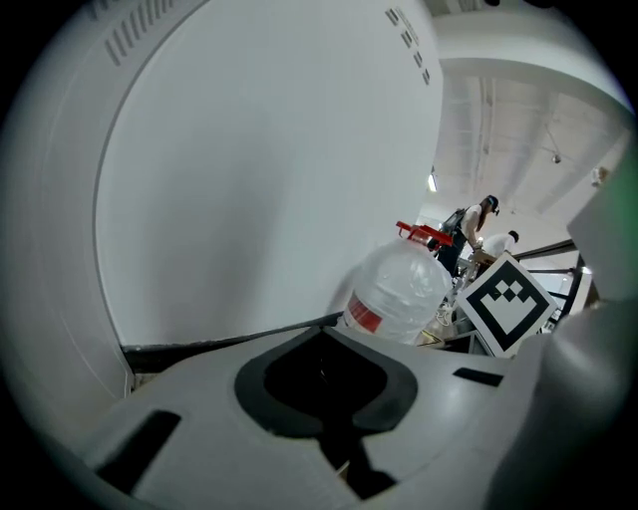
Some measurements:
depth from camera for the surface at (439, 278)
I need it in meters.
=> roughly 0.330 meters
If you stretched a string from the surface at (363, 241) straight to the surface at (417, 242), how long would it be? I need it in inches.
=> roughly 7.9 inches
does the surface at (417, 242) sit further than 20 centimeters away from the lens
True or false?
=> true
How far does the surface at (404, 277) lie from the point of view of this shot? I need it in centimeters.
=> roughly 35.3 centimeters
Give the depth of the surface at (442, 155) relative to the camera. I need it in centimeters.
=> roughly 301.2 centimeters
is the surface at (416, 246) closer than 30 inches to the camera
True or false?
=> true
